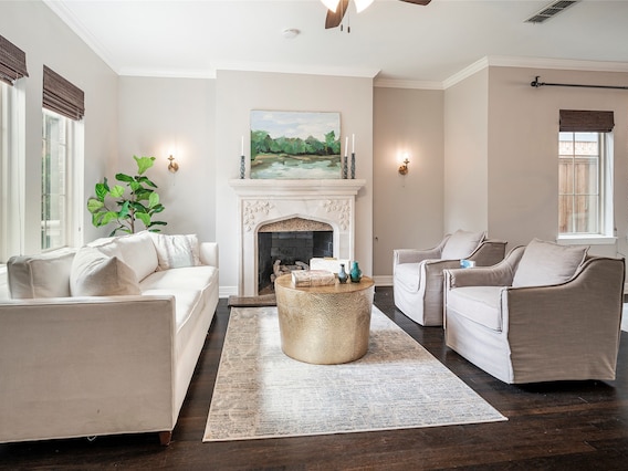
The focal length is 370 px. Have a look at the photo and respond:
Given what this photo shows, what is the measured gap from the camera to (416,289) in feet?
12.2

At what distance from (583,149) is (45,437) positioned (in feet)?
20.7

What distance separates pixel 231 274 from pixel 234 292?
9.3 inches

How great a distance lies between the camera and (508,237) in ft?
15.9

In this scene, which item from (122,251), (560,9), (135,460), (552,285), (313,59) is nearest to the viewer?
(135,460)

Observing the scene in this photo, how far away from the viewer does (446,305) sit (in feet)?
10.3

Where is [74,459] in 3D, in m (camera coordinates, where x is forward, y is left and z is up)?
(1.67, 1.10, -1.03)

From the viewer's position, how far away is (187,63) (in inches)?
184

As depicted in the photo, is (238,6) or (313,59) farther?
(313,59)

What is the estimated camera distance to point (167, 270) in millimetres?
3707

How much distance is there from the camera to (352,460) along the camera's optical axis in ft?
5.61

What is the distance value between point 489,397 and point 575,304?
33.2 inches

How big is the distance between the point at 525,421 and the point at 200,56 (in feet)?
15.5

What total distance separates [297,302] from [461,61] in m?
3.93

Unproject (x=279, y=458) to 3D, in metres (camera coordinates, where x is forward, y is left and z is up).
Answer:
(1.71, 0.16, -1.02)

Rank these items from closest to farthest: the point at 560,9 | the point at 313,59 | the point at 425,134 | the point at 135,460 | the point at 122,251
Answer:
the point at 135,460, the point at 122,251, the point at 560,9, the point at 313,59, the point at 425,134

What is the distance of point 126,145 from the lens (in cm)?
487

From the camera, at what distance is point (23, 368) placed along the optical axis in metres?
1.65

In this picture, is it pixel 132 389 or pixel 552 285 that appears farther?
pixel 552 285

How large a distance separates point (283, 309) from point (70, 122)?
3.07 m

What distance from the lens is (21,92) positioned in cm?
273

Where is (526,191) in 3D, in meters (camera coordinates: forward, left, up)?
(4.84, -2.69, 0.55)

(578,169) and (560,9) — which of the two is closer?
(560,9)
